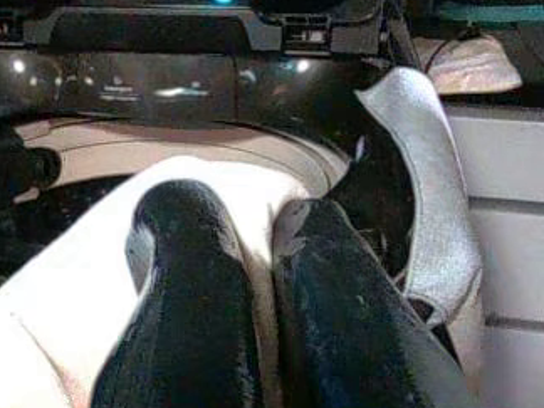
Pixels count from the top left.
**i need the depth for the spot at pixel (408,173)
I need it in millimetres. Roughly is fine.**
450mm

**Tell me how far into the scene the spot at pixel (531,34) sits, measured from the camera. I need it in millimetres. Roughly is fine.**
1142mm

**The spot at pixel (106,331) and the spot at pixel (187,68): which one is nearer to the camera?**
the spot at pixel (106,331)

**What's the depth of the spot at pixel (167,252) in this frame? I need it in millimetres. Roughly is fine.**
78mm

